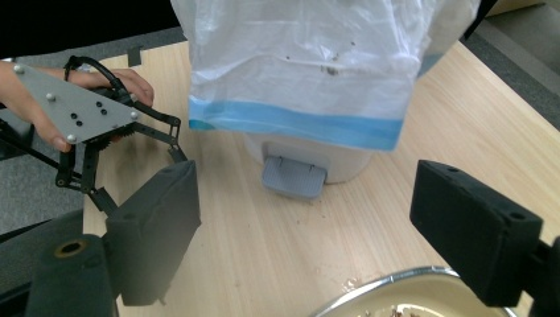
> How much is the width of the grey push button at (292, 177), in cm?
Roughly 4.1 centimeters
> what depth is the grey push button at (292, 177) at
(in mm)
Roughly 315 millimeters
